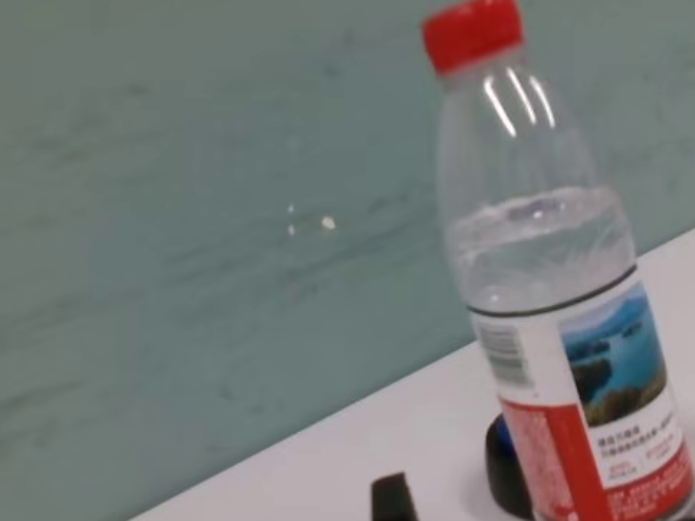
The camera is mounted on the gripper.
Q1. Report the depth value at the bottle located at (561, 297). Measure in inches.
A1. about 11 in

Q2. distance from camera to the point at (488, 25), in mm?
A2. about 284 mm

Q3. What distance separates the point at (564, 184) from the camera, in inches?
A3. about 11 in

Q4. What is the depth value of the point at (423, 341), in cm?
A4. about 62 cm

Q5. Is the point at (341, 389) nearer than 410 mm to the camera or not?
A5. no

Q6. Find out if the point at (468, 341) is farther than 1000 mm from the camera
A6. no

